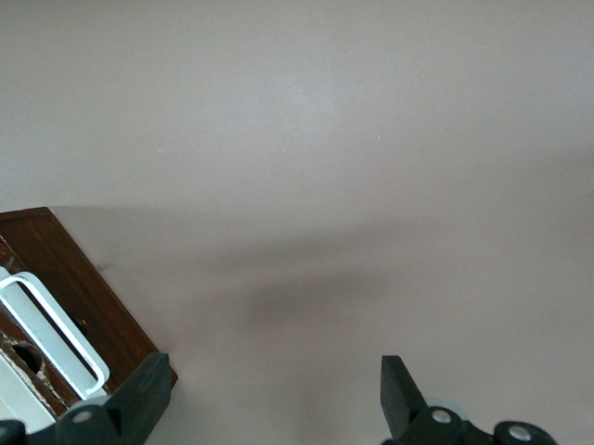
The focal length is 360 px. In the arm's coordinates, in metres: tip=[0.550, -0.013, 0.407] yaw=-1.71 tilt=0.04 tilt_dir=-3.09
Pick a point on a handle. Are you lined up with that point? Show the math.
Handle: pixel (56, 338)
Where the gripper would land: (288, 209)
Gap right in the picture ≈ -0.271 m
Gap up in the picture ≈ -0.125 m
Picture right, in the arm's axes = (cos(yaw), sin(yaw)) = (cos(-1.71), sin(-1.71)) = (-0.139, -0.990)
Picture up, in the arm's axes = (-sin(yaw), cos(yaw)) = (0.990, -0.139)
Move = gap right × picture right + gap up × picture up = -0.271 × (-0.139, -0.990) + (-0.125) × (0.990, -0.139) = (-0.086, 0.286) m
Target = tip + move = (0.550, -0.013) + (-0.086, 0.286) = (0.464, 0.273) m
Length of the move = √((-0.086)² + 0.286²) = 0.299 m
Lined up (within 0.02 m)? 0.299 ≥ 0.02, so no
